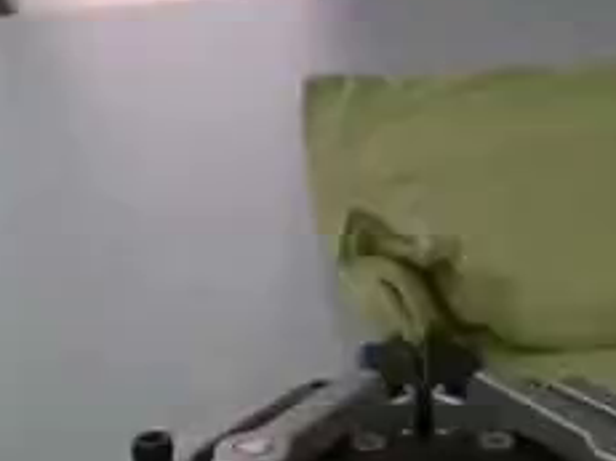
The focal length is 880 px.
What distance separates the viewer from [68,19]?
2.183 feet

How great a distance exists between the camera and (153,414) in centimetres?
28.0

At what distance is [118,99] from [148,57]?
7.2 cm

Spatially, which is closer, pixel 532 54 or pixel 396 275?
pixel 396 275

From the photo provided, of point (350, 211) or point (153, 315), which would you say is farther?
point (350, 211)

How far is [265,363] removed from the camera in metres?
0.295

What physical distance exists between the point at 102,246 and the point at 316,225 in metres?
0.088

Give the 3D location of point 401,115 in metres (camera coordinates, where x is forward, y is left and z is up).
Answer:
(0.436, -0.047, 0.058)

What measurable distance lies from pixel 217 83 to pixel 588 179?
9.41 inches

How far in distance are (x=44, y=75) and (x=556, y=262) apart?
0.374 m

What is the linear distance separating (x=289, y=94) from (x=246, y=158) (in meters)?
0.080

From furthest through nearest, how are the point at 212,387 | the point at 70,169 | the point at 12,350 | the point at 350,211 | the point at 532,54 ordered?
the point at 532,54 > the point at 70,169 > the point at 350,211 > the point at 12,350 > the point at 212,387

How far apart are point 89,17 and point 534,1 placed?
1.090ft

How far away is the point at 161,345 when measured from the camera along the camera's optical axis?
309 millimetres

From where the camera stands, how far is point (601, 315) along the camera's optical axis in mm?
288

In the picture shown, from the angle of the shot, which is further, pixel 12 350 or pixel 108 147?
pixel 108 147

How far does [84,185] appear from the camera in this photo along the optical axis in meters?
0.422

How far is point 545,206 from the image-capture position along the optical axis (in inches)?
13.82

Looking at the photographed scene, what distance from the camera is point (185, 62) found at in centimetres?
55.7

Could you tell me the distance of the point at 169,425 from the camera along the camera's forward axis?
27.5 centimetres

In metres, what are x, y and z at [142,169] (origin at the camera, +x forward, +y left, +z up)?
(0.432, 0.079, 0.031)

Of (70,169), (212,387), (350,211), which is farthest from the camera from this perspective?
(70,169)

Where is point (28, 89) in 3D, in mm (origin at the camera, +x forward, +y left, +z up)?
(547, 172, 88)
